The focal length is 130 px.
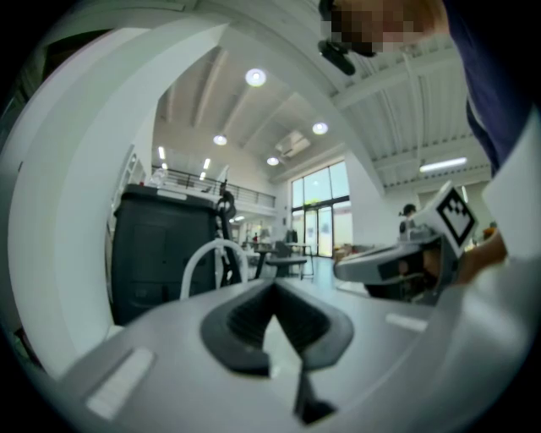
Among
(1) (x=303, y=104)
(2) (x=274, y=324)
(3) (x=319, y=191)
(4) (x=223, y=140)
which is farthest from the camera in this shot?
(3) (x=319, y=191)

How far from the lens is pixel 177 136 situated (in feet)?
13.615

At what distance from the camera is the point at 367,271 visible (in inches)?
4.47

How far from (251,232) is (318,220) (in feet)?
11.182

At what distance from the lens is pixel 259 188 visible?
6973 millimetres

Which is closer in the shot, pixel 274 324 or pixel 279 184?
pixel 274 324

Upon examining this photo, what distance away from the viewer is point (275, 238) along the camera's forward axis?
7.001 meters

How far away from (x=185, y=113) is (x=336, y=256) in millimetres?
7982

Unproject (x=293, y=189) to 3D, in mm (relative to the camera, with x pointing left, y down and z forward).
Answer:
(-1240, -1568, 6959)

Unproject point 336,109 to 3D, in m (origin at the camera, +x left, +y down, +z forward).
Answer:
(-0.774, -1.277, 1.144)

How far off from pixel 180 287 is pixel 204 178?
5.768m

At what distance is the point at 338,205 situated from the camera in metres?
4.888

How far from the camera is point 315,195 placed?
19.050 feet

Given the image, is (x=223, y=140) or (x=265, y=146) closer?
(x=223, y=140)

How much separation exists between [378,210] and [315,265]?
2.749 meters

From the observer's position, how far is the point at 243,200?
6.359 m

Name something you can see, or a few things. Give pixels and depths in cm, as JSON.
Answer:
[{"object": "white arched faucet", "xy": [212, 243], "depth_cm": 28.4}, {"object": "black cabinet", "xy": [156, 246], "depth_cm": 43.6}]

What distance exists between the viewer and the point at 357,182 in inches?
160.94
